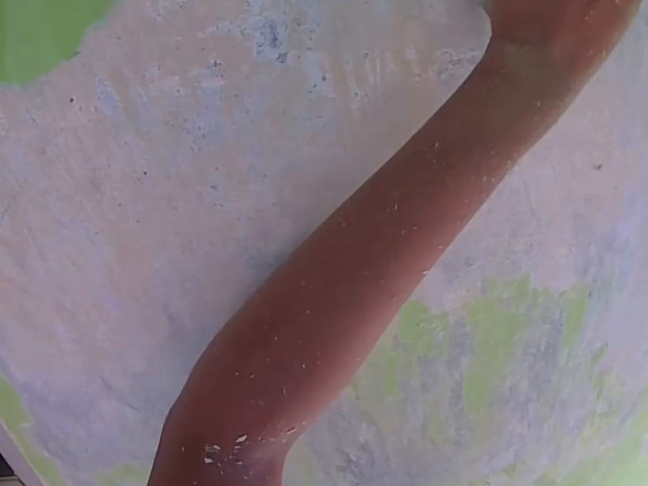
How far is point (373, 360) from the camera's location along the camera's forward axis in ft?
1.034

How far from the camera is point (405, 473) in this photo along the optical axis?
0.364m

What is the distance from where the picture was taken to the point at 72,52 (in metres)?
0.205

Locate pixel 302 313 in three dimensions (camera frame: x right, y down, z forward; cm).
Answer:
(-1.0, 3.2, 20.5)

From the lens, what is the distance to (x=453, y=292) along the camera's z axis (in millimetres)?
307

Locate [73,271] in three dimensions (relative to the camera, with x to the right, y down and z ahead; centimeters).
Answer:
(-15.0, 1.5, 24.8)

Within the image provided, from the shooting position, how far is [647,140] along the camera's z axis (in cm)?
29.4

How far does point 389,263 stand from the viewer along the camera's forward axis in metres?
0.206

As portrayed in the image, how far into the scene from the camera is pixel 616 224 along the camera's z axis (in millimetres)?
318

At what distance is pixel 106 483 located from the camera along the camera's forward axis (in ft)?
1.007

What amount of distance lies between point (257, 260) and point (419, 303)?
0.113 m

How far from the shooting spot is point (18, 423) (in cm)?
27.3

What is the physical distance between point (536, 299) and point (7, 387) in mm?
401

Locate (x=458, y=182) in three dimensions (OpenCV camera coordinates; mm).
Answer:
(61, -28, 202)

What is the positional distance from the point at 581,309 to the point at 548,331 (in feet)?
0.120
